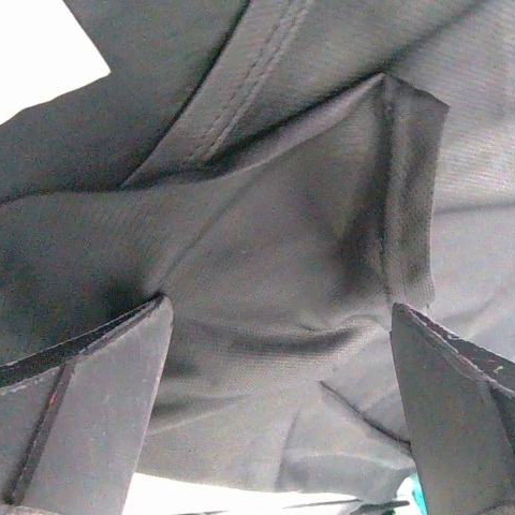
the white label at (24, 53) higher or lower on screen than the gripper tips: higher
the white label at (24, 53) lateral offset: left: 0.05 m
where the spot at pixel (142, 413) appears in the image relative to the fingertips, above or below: below
